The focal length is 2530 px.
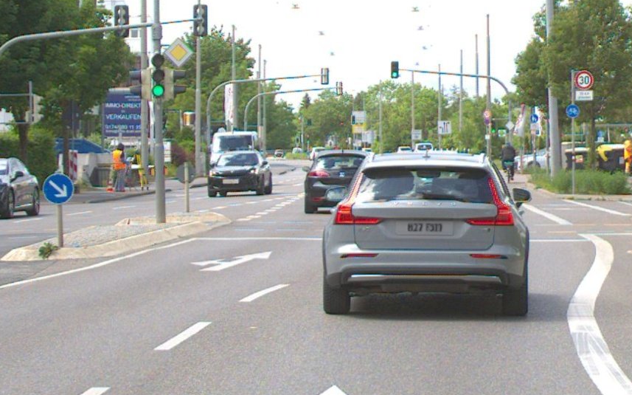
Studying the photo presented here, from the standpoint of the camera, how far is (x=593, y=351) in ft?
62.8

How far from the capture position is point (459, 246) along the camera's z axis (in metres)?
21.5

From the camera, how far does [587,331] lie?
20.8 meters

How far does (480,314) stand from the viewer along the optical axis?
23.4 metres

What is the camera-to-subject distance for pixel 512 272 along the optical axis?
21542mm

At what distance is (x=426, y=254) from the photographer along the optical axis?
21.5 metres

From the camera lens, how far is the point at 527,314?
870 inches

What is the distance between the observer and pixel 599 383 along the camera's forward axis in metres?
16.5

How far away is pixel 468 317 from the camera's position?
2268cm
